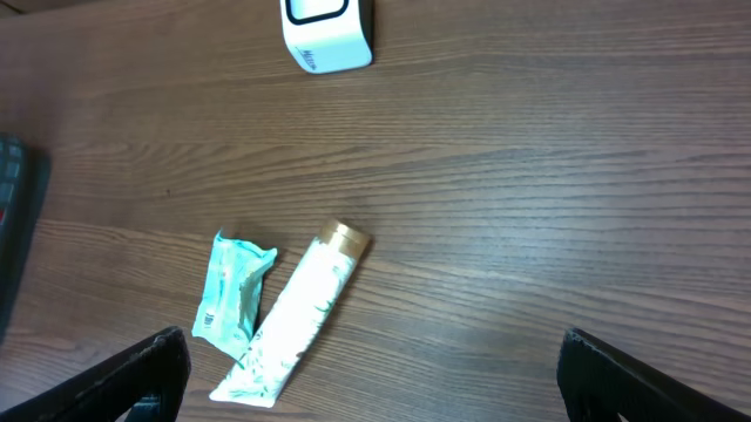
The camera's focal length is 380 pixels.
how much to move the arm left or right and up or down so it lines up with the small white box near (326,25)
[a] left: 4.9 cm; up: 8.2 cm
[b] right: 4.9 cm; up: 8.2 cm
[c] left: 4.9 cm; down: 8.2 cm
[d] right: 4.9 cm; down: 8.2 cm
Answer: a
What's the along-axis gap between the gripper tips and the small white box near (326,25)?
[a] 57.0 cm
[b] 36.3 cm
[c] 89.7 cm
[d] 23.1 cm
Answer: b
